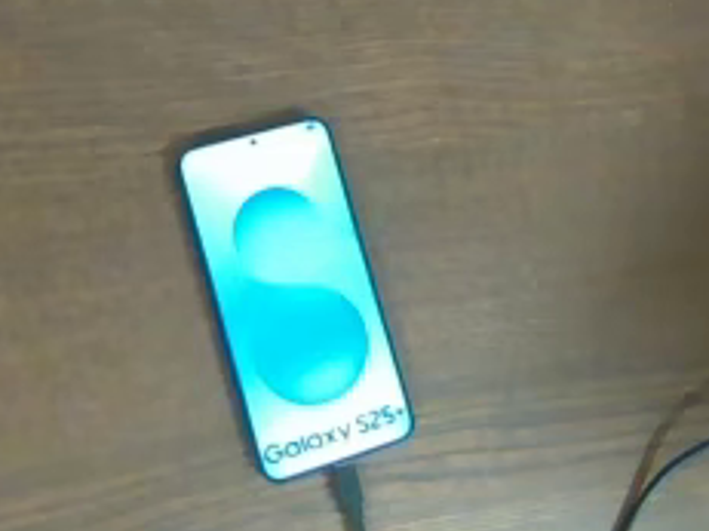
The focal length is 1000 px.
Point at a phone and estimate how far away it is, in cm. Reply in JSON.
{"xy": [317, 375], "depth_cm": 46.1}
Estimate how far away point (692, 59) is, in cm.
55.6
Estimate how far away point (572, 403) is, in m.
0.50
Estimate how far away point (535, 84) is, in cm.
52.9
